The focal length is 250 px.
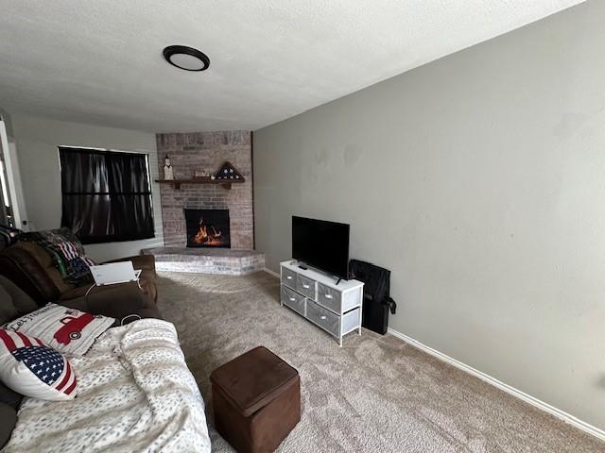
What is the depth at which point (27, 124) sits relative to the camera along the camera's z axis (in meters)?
3.35

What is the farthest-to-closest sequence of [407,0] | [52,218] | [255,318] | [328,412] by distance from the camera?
[52,218] → [255,318] → [328,412] → [407,0]

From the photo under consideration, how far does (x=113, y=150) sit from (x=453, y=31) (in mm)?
4637

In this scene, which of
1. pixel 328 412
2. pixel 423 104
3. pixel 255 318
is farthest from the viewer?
pixel 255 318

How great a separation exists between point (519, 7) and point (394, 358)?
7.96 ft

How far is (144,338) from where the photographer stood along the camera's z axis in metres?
1.43

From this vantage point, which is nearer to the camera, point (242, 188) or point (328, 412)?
point (328, 412)

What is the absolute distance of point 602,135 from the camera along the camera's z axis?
133 centimetres

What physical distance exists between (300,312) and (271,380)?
1.39 meters

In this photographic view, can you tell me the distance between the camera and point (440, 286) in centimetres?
203

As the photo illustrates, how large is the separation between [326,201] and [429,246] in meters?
1.25

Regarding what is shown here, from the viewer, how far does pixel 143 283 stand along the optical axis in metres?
2.37

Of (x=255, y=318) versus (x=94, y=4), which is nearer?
(x=94, y=4)

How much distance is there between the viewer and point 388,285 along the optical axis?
7.76 ft

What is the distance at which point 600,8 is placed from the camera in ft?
4.23

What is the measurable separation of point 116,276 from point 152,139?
299 centimetres

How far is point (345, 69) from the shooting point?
202 centimetres

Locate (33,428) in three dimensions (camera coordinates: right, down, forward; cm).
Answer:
(-95, 72, 88)

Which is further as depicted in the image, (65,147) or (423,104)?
(65,147)

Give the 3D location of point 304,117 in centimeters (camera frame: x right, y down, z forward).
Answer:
(3, -136, 312)

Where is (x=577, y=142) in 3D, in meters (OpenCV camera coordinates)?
(1.53, -0.47, 1.39)

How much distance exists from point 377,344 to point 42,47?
11.2ft

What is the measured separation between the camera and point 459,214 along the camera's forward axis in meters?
1.88
